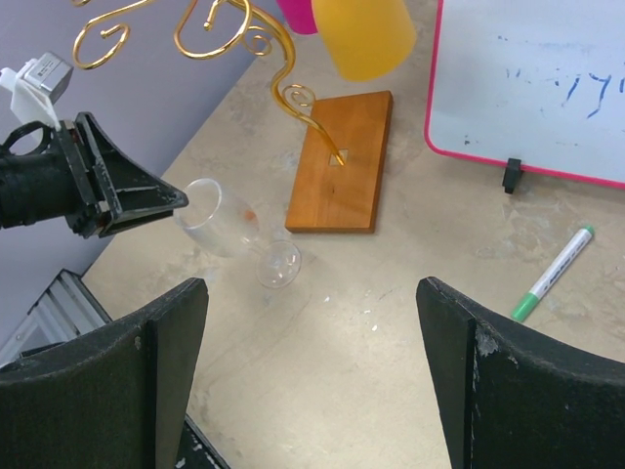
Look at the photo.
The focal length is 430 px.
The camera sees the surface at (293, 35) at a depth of 30.2in.
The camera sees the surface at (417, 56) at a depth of 24.7in.
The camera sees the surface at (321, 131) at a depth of 21.0in.
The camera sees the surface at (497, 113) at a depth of 17.9in.
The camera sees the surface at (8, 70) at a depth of 14.3in.
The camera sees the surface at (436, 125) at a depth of 19.7in.
